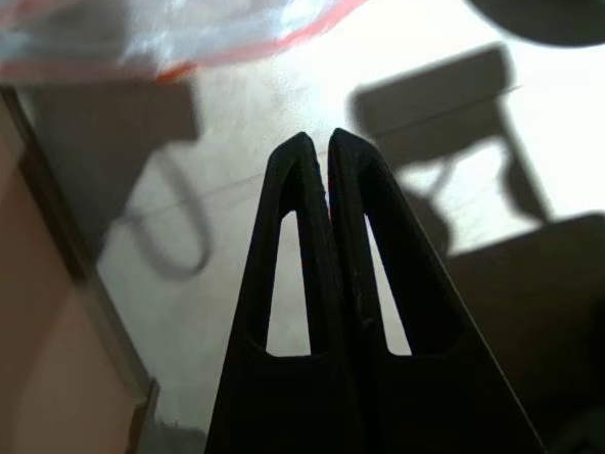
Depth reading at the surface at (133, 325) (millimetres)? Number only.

701

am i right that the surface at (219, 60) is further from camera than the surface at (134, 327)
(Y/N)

N

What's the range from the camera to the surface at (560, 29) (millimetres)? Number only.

625

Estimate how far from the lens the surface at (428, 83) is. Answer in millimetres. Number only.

634

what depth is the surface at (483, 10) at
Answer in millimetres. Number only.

615

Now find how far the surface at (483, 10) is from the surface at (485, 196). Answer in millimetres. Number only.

181

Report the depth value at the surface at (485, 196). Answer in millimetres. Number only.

676

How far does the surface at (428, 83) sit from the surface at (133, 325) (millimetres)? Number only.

389

